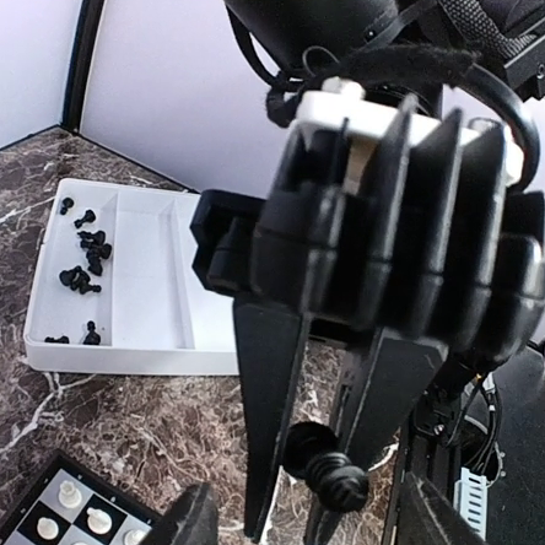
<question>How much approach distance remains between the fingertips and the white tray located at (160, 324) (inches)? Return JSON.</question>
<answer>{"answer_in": 12.2}</answer>
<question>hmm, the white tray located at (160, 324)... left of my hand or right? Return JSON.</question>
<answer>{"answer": "left"}</answer>
